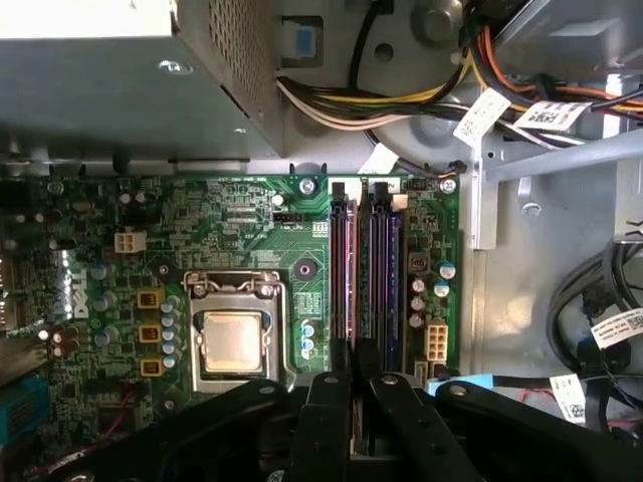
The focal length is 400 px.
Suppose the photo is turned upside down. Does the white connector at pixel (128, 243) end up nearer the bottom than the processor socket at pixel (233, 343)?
yes
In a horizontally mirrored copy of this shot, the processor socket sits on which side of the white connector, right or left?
left
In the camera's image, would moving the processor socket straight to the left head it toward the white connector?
yes
